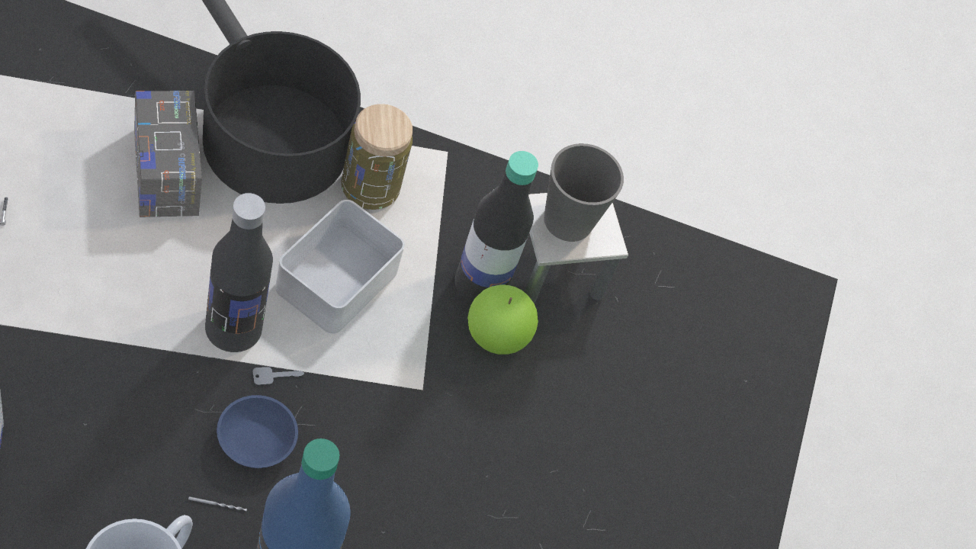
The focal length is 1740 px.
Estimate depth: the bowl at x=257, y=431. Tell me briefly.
1.78 m.
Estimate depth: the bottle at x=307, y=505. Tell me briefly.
1.50 m.
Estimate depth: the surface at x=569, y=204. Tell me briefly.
1.79 m.
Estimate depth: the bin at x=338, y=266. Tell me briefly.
1.90 m.
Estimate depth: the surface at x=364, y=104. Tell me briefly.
3.03 m.
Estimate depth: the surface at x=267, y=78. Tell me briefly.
2.00 m.
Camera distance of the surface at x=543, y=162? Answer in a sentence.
The depth is 3.03 m.
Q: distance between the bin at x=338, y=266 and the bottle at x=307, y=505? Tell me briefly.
Estimated: 0.46 m.
